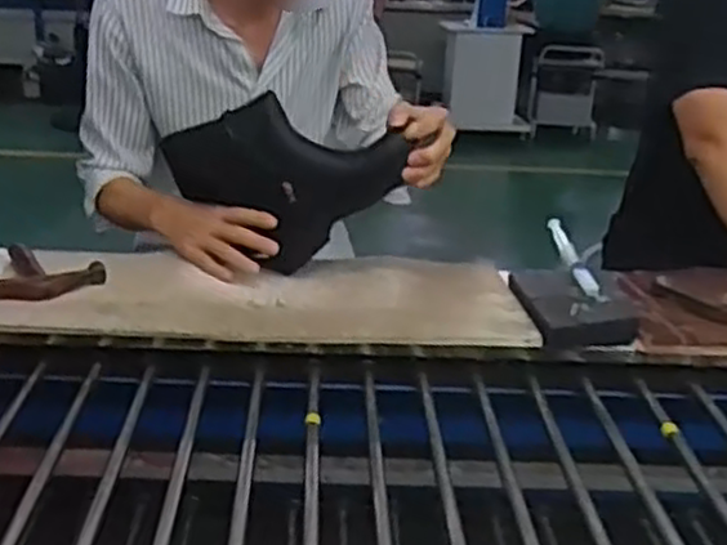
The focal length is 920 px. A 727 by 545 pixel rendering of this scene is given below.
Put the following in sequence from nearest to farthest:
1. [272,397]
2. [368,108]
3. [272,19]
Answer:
1. [272,397]
2. [272,19]
3. [368,108]

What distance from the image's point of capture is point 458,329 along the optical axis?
1.111 meters

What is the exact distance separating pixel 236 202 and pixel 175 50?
28.1 cm

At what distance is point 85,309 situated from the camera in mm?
1090

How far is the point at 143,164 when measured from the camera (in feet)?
4.605

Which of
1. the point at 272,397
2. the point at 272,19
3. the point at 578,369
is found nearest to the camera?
the point at 272,397

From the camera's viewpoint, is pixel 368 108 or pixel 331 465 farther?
pixel 368 108

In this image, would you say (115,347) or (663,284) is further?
(663,284)

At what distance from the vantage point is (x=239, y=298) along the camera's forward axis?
1134 mm

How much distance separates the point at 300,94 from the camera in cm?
143.6

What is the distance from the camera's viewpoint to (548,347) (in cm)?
110.2

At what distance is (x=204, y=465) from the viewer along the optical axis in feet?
4.140

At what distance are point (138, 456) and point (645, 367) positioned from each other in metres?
0.642

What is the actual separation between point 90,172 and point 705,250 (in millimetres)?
1034

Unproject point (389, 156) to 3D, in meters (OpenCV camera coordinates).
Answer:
(0.032, -0.140, 1.122)

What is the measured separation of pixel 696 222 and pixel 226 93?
0.838 metres

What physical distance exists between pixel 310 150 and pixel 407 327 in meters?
0.245

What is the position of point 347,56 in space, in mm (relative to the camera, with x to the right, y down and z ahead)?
(-25, -337, 1440)

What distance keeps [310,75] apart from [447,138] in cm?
35.6

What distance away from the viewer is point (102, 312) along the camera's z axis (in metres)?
1.089

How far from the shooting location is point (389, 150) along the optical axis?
112.1 cm

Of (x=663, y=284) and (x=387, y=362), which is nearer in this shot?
(x=387, y=362)

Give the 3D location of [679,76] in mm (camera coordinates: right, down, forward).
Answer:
(523, -325, 1569)
